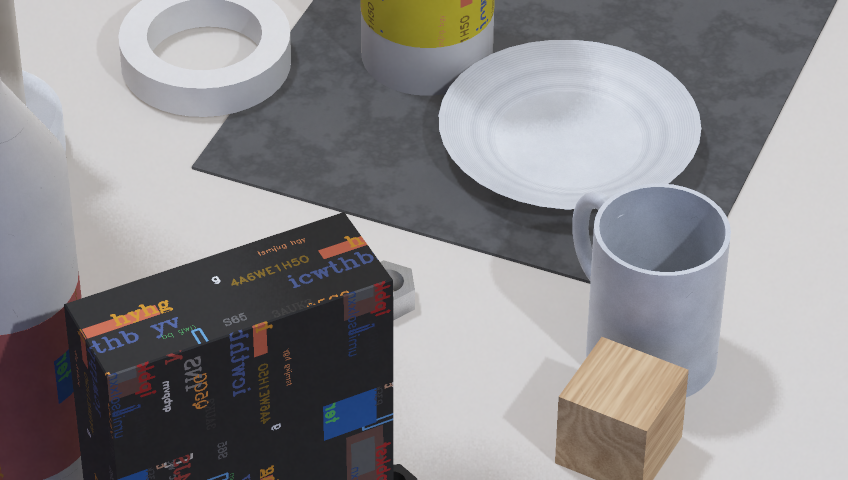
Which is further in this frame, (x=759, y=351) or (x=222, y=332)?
(x=759, y=351)

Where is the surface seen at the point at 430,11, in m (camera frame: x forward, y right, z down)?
(1.804, 0.004, -0.146)

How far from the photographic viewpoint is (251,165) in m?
1.799

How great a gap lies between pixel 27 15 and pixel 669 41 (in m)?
0.435

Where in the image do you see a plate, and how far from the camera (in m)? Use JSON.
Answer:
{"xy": [568, 122], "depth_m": 1.826}

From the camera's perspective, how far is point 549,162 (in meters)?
1.797

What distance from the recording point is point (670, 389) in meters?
1.582

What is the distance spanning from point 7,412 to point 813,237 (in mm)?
536

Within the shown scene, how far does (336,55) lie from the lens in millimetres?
1882

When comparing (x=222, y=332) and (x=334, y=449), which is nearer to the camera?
(x=222, y=332)

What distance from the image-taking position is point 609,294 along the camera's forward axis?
5.281 ft

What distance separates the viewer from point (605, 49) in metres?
1.860

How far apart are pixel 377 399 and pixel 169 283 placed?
0.134 meters

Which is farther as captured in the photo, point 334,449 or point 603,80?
point 603,80

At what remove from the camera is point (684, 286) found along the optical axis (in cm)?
158.8

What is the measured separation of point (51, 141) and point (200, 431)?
0.167m

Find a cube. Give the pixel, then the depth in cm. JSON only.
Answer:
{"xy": [620, 414], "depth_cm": 156.7}

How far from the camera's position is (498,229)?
1756 millimetres

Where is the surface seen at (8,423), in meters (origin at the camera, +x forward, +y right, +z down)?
(1.512, -0.223, 0.098)
